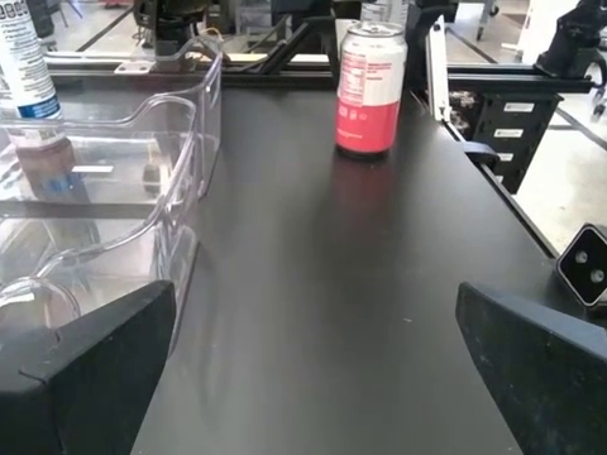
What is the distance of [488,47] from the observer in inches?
133.88

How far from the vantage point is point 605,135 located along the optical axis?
8.248 feet

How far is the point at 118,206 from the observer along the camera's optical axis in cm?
36.5

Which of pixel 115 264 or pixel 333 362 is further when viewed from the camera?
pixel 115 264

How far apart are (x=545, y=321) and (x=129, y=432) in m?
0.085

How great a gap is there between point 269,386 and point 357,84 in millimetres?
306

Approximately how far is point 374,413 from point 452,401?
0.046 metres

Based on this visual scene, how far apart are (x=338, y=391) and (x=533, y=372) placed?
6.74 inches

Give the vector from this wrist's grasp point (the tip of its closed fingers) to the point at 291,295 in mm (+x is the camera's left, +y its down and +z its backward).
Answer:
(14, 29, -186)

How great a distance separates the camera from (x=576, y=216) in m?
1.822

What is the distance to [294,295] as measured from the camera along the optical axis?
0.295 meters

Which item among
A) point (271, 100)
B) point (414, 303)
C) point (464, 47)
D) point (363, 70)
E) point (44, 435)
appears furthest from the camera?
point (464, 47)

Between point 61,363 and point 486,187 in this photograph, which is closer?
point 61,363

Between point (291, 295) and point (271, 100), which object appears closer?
point (291, 295)

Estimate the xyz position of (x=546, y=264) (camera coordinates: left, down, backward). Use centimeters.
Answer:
(-19.3, 3.0, -33.2)

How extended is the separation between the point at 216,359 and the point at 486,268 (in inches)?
8.53

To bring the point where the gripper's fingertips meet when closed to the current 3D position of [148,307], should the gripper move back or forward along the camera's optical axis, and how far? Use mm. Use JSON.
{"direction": "back", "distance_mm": 24}

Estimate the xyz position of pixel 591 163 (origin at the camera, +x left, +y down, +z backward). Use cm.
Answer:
(-151.9, -33.8, -222.4)

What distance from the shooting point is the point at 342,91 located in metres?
0.436

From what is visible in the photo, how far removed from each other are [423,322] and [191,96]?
239 mm

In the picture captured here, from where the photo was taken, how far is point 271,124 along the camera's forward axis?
1.707 ft

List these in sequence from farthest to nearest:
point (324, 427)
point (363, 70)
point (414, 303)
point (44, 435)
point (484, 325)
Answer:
point (363, 70) > point (414, 303) > point (324, 427) > point (484, 325) > point (44, 435)

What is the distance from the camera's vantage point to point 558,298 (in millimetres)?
302

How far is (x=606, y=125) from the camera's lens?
263.8cm

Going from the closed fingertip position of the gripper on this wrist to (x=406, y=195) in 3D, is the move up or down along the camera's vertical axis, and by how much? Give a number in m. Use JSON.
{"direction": "up", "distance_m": 0.051}

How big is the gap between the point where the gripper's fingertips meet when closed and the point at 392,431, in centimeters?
14.9

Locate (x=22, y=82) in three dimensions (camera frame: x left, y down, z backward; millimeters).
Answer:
(280, -144, -391)
